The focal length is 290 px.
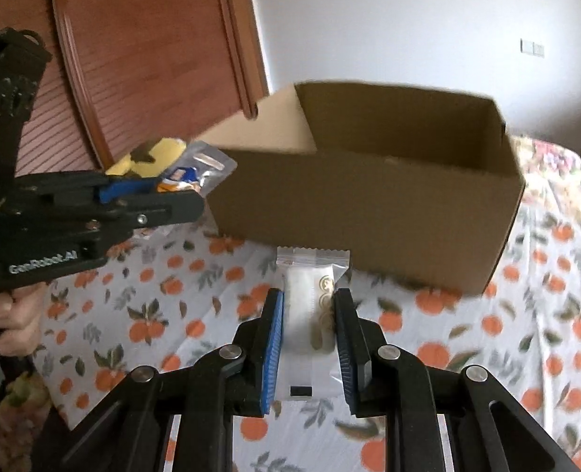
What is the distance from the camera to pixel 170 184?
0.151 metres

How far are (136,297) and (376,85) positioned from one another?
411mm

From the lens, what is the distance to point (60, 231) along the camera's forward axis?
3.70 inches

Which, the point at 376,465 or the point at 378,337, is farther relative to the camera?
the point at 376,465

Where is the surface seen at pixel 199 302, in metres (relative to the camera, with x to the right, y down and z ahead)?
(-0.091, 0.067, 0.277)

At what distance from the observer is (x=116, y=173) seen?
65.3 centimetres

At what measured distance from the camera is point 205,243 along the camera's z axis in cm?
34.6

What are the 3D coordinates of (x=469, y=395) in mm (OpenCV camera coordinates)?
(45, 42, 55)

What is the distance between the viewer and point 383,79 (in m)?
1.698

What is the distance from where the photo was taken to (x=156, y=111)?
82.4cm

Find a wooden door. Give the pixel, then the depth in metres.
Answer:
[127,52], 0.651 metres

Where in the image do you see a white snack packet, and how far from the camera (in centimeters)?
[311,287], 11.7 centimeters

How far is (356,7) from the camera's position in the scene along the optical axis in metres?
1.429

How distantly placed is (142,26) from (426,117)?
2.916ft

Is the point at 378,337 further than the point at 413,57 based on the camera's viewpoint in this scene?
No

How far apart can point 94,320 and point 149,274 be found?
9.3cm

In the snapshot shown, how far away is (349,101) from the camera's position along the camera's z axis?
390 millimetres

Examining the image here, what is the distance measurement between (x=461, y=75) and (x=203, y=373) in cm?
202.1

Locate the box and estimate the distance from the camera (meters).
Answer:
[362, 217], 0.226 meters
